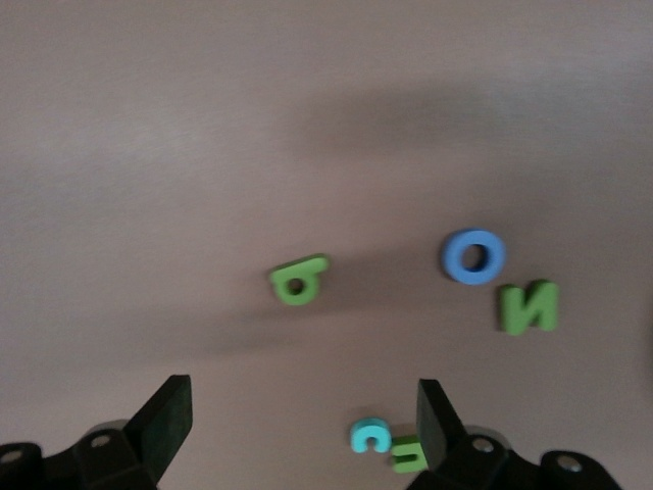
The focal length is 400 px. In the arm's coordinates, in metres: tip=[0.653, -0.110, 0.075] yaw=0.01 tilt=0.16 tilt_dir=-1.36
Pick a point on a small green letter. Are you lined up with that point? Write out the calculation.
Small green letter: at (524, 310)
Spot straight below the gripper: (308, 320)
Offset right in the picture ~ 0.130 m
Offset up in the picture ~ 0.006 m
Picture right, in the arm's axes = (cos(yaw), sin(yaw)) = (cos(0.01), sin(0.01)) = (1.000, 0.010)
Picture up, in the arm's axes = (-sin(yaw), cos(yaw)) = (-0.010, 1.000)
Move = offset right * picture right + offset up * picture up = 0.130 * (1.000, 0.010) + 0.006 * (-0.010, 1.000) = (0.130, 0.007) m
Goal = tip + move = (0.653, -0.110) + (0.130, 0.007) = (0.783, -0.103) m
Length of the move = sqrt(0.130**2 + 0.007**2) = 0.130 m
Lined up (within 0.02 m)? 0.130 >= 0.02, so no
